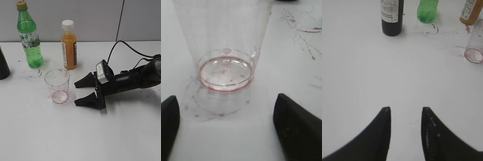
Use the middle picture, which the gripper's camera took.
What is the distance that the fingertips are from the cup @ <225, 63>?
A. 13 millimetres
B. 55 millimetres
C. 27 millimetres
B. 55 millimetres
